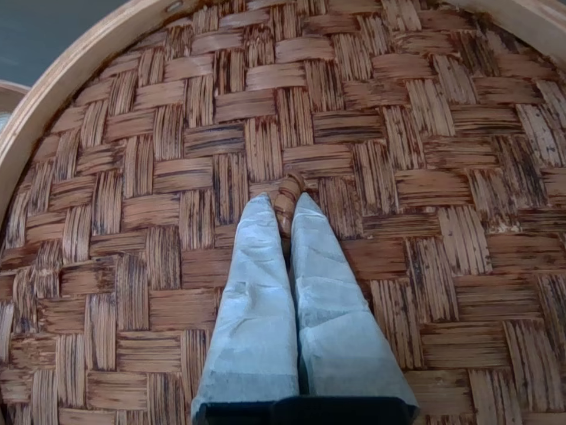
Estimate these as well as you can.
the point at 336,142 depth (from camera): 16.4 cm
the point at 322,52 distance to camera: 17.5 cm
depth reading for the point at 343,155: 16.2 cm
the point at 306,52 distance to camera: 17.5 cm
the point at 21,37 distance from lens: 39.0 cm
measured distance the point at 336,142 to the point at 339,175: 1.6 cm
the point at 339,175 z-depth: 15.8 cm
